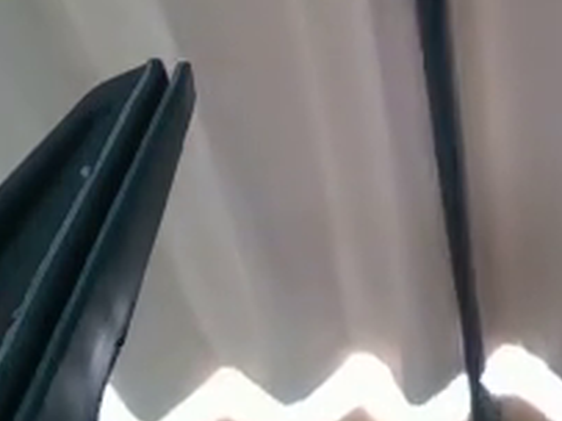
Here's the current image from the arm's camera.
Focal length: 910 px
Where along the depth axis is the spot at (x=339, y=380), counting from the camera (centimetres)? Tell me briefly.
Estimated at 123.5cm.
How far does the spot at (x=527, y=256) lie from the point of view of this shot (centimetres)? Tell me briefly.
103.2cm from the camera.
Which is farther out, the spot at (x=305, y=314) or the spot at (x=496, y=159)? Tell me briefly.
the spot at (x=305, y=314)
Let me know the depth of the spot at (x=416, y=278). I need it in centimetres. Tell me briefly.
Approximately 103.1cm.
What is the distance between the camera and the spot at (x=447, y=281) (centimetres)? Tell me briefly.
Estimated at 104.6cm.
